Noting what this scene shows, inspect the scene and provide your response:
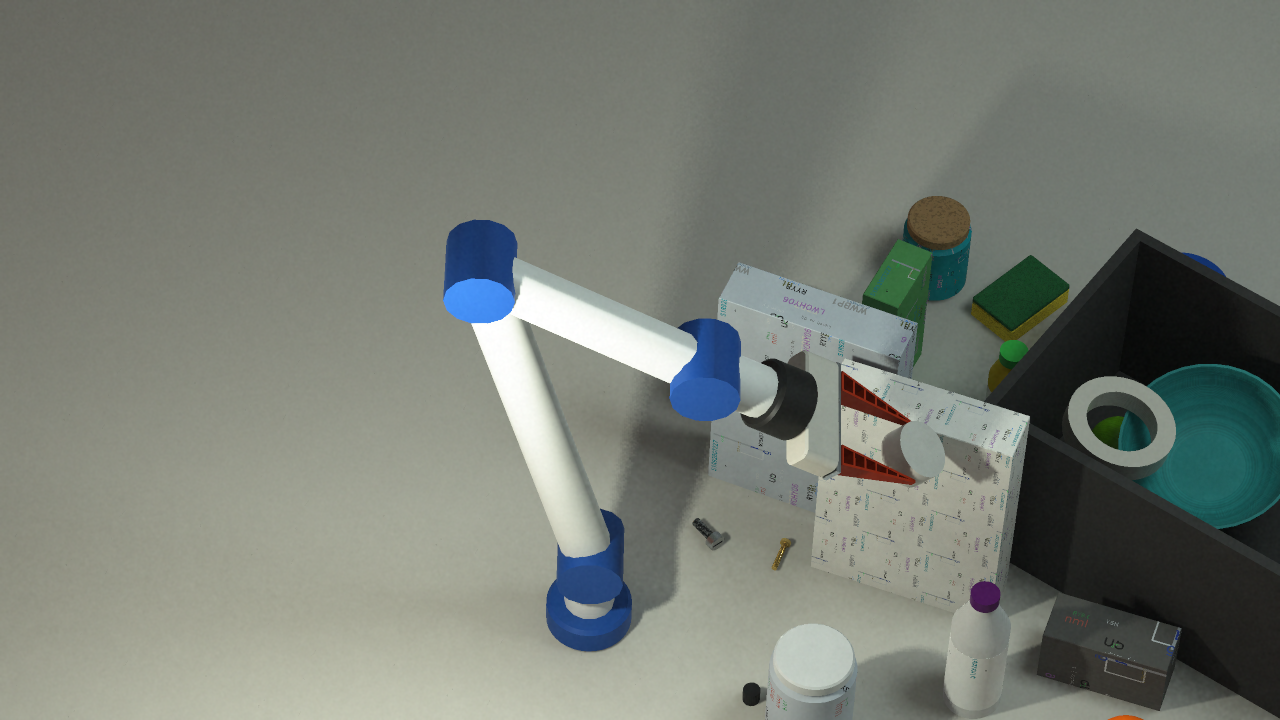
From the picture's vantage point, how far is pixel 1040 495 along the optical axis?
195.58 inches

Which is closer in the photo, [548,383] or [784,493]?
[548,383]

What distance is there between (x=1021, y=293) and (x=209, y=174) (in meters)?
0.916

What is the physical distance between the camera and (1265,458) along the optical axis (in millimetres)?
5041

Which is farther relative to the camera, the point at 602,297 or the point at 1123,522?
the point at 1123,522

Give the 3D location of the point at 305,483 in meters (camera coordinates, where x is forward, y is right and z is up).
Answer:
(5.124, -0.355, -0.131)

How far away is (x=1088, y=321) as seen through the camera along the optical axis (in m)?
5.062

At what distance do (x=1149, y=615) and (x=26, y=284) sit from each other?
4.209 feet

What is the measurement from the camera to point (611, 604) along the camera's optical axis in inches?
196.11

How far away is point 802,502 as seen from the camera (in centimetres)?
511.0

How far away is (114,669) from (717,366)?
775mm

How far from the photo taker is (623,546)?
494.2cm

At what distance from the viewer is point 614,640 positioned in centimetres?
499.1

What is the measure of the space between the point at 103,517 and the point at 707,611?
2.118ft

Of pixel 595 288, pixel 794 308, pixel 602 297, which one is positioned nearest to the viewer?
pixel 602 297

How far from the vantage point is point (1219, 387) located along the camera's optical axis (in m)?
5.057

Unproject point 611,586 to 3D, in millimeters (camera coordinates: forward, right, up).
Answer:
(4915, -29, -231)

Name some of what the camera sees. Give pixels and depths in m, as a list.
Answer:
- jar [944,240]: 5.226 m
- bottle [977,654]: 4.866 m
